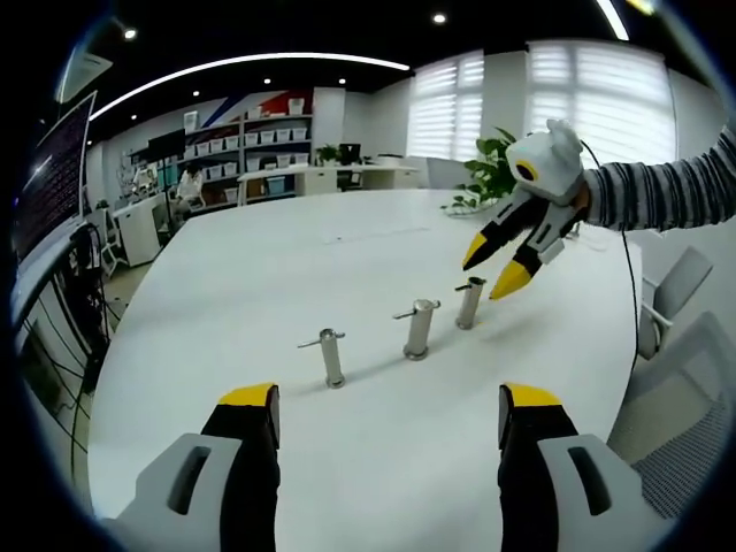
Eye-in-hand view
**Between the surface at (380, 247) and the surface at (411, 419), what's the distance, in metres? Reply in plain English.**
Straight-line distance, the surface at (380, 247) to the surface at (411, 419): 0.375 m.

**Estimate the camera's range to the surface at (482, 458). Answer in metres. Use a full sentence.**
Looking through the camera, the surface at (482, 458) is about 0.147 m away.

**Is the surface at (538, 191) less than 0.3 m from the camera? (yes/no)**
Yes

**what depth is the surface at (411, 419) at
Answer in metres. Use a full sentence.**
The distance from the camera to the surface at (411, 419) comes out to 0.184 m.

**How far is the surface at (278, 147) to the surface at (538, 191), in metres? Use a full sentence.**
The segment joining the surface at (278, 147) and the surface at (538, 191) has a length of 5.035 m.

